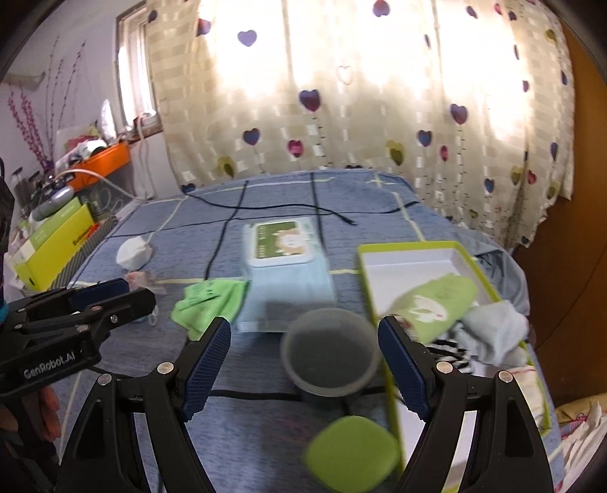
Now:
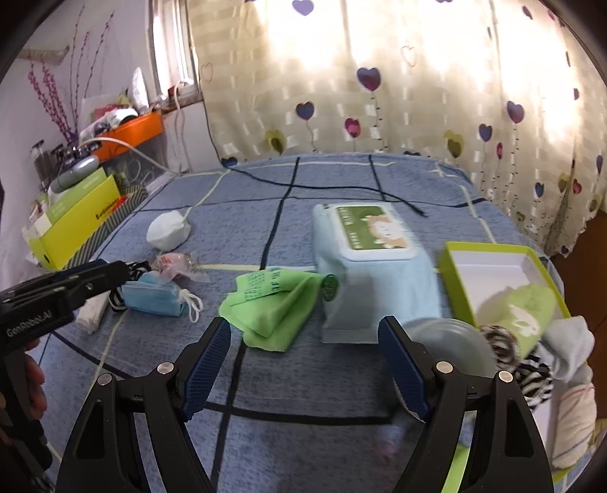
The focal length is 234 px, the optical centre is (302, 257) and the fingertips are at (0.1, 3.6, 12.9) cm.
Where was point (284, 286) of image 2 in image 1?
[217, 292]
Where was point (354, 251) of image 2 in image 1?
[258, 260]
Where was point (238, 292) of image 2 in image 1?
[185, 299]
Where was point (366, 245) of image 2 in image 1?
[269, 254]
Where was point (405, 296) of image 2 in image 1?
[302, 293]
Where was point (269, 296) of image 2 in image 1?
[206, 300]
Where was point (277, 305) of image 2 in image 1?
[211, 307]
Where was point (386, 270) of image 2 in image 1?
[283, 273]
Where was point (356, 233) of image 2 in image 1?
[265, 246]
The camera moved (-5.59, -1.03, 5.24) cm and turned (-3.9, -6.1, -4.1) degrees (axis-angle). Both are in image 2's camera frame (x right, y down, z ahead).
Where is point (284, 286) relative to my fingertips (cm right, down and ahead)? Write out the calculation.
In image 1: (217, 292)
Lens distortion: too large to triangulate
Estimated depth ≈ 20.9 cm
Right of the camera = (x − centre x) × depth / focal length = (284 − 302) × 20.9 / 234 = -1.6 cm
Down from the camera = (y − centre y) × depth / focal length = (286 − 257) × 20.9 / 234 = 2.6 cm
From the fingertips = (right, down, depth) − fingertips = (-1.6, 2.6, 20.9) − (0.1, 3.6, 12.9) = (-1.7, -1.0, 8.0) cm
Would the fingertips close on that exact spot? no
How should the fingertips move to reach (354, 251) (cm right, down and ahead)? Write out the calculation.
In image 1: (258, 260)
Lens distortion: small
Without the rotation = (258, 260) rotated by (3.9, 6.1, 4.1) degrees = (284, 242)
Shift in x = 284 − 354 = -70 px
Pixels from centre = 284 − 302 = -18 px
Depth = (focal length × move right − pixels from centre × move ahead) / shift = (234 × (-5.59) − (-18) × 5.24) / (-70) = (-1308.06 − (-94.32)) / (-70) = -1213.74 / (-70) = 17.3 cm
Right of the camera = (x − centre x) × depth / focal length = (354 − 302) × 17.3 / 234 = 3.8 cm
Down from the camera = (y − centre y) × depth / focal length = (251 − 257) × 17.3 / 234 = -0.4 cm
From the fingertips = (right, down, depth) − fingertips = (3.8, -0.4, 17.3) − (0.1, 3.6, 12.9) = (3.7, -4.0, 4.4) cm
Would the fingertips close on that exact spot? no
